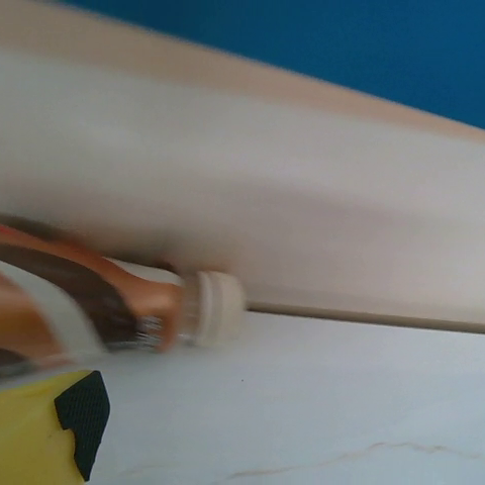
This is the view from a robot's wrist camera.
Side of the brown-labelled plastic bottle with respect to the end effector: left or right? left
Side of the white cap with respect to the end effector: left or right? left
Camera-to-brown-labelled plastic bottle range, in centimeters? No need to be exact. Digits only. 13
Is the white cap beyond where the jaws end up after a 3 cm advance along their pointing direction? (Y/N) Y
